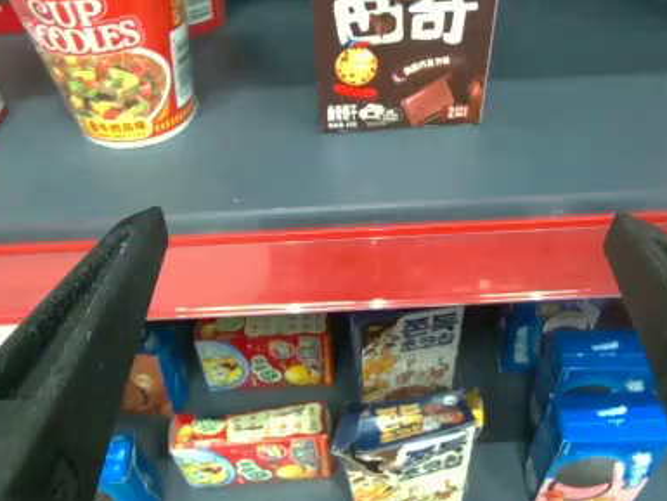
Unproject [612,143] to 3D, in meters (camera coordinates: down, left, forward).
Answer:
(-0.058, -0.150, 0.308)

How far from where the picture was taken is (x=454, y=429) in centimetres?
44.7

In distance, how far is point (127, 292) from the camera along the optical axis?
107 mm

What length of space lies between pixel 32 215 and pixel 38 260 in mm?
27

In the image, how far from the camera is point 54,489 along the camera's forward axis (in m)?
0.08

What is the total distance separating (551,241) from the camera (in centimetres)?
26.4

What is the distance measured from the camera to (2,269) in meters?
0.26

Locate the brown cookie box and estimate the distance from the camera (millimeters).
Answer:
(402, 30), 282 millimeters

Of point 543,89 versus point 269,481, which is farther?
point 269,481

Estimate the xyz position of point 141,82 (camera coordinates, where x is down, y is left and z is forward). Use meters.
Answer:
(-0.085, 0.097, 0.292)

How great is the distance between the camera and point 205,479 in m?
0.57

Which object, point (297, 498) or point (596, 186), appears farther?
point (297, 498)

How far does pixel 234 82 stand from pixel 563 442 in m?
0.38

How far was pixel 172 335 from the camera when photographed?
0.58m

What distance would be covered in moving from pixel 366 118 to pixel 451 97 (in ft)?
0.15

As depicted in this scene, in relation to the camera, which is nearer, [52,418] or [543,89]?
[52,418]

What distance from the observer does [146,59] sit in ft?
0.94

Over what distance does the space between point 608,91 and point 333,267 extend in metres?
0.22
